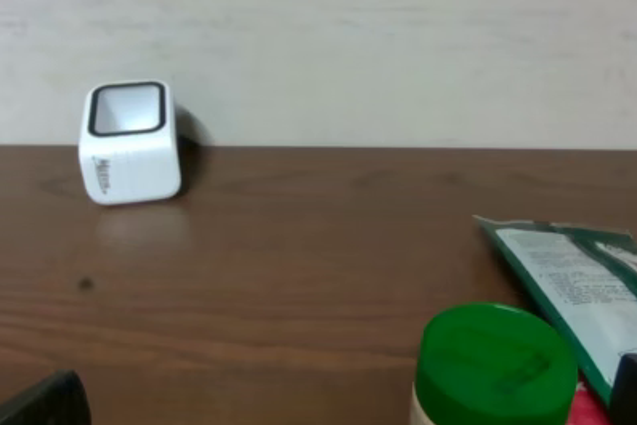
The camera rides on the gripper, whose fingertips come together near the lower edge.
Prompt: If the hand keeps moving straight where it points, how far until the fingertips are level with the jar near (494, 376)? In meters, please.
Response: 0.091 meters.

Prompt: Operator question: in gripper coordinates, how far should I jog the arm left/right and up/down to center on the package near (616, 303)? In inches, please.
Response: 6.4 inches right / 3.9 inches down.

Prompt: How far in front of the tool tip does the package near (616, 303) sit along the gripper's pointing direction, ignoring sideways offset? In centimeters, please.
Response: 18.4 centimeters.

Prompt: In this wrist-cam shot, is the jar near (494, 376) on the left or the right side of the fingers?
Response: Right.

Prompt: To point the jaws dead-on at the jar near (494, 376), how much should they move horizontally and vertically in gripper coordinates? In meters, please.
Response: 0.062 meters right / 0.072 meters down.

